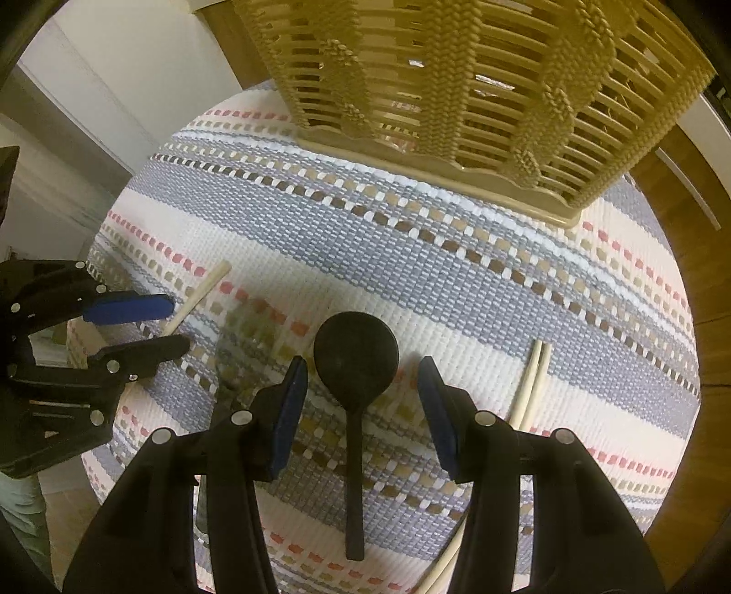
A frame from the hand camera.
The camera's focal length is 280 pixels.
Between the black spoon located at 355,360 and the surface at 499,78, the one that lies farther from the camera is the black spoon located at 355,360.
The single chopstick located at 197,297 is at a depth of 15 cm.
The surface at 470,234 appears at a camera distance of 13 cm.
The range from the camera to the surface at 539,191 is 11 cm.
